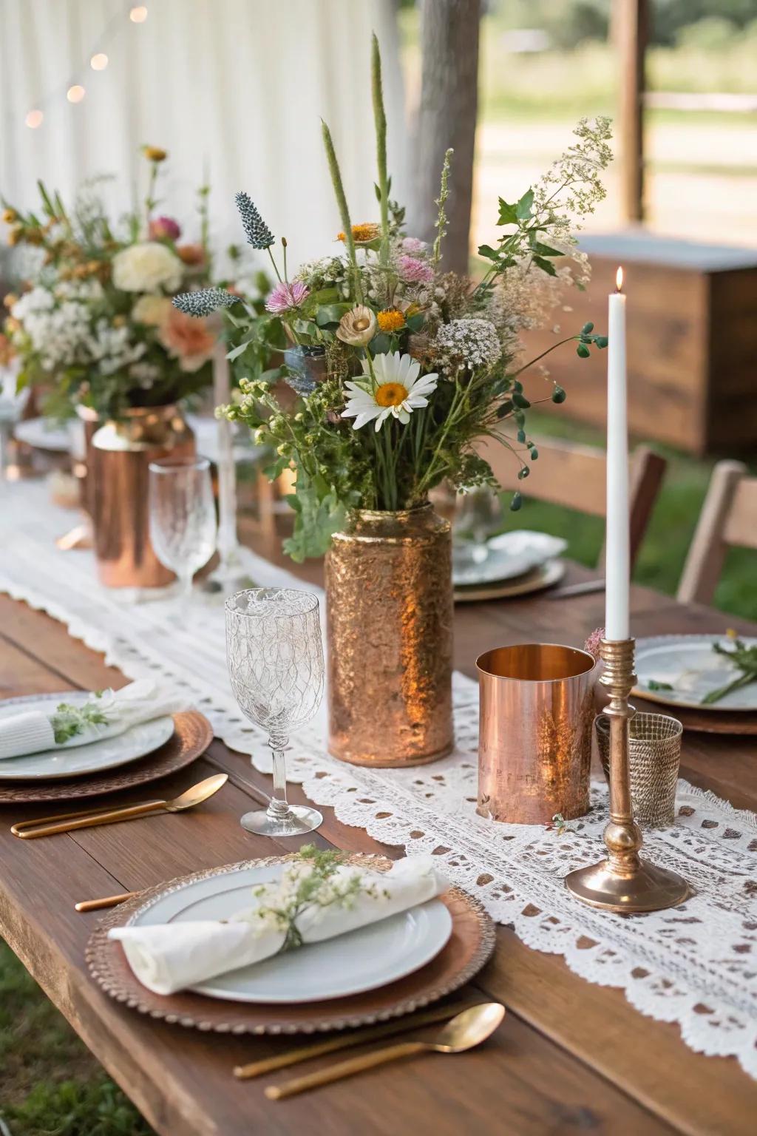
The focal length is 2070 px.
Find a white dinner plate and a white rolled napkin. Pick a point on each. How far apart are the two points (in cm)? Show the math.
White dinner plate: at (312, 959), depth ~ 154.3 cm
White rolled napkin: at (261, 934), depth ~ 152.5 cm
Difference across the image ~ 4.3 cm
Depth difference = 154.3 - 152.5 = 1.8 cm
Total distance = sqrt(difference across the image**2 + depth difference**2) = sqrt(4.3**2 + 1.8**2) = 4.7 cm
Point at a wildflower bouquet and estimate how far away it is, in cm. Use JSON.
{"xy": [405, 342], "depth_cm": 186.7}
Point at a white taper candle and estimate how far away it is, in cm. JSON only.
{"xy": [615, 476], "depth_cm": 158.9}
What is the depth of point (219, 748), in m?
2.047
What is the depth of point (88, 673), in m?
2.292
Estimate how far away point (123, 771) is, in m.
1.937
